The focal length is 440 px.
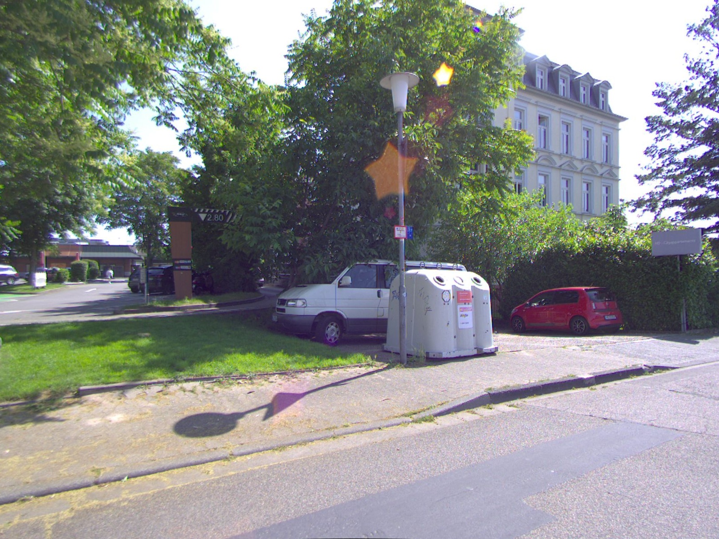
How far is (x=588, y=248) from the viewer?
15.5 metres

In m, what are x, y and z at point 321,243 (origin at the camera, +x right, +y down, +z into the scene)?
(-1.03, -0.67, 11.89)

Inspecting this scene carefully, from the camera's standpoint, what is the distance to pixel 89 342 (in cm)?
642

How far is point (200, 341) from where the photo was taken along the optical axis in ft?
22.6

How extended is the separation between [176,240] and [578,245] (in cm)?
1408

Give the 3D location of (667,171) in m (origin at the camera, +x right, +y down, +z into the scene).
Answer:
(15.45, -4.71, 22.26)

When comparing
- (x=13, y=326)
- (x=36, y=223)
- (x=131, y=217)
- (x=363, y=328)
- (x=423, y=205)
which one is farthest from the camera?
(x=131, y=217)

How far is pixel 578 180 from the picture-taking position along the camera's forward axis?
30.6 metres

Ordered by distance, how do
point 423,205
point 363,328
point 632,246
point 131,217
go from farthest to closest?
point 131,217 → point 632,246 → point 423,205 → point 363,328

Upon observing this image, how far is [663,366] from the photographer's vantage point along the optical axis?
7645 mm

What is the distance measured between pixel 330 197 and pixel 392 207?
1.68 m

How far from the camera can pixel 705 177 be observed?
2177cm

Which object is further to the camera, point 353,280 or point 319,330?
point 353,280

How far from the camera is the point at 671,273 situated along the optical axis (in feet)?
43.3

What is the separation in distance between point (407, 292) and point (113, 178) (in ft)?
16.1

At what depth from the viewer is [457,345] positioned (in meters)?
7.83

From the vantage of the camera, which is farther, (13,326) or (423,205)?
(423,205)

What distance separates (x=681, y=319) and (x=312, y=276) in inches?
454

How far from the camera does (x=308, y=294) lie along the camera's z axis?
9027 mm

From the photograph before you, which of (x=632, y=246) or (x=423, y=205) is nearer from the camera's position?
(x=423, y=205)

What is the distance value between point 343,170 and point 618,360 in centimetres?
651

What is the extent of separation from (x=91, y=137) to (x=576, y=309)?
12.9m

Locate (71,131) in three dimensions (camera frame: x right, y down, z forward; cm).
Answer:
(-327, -150, 502)
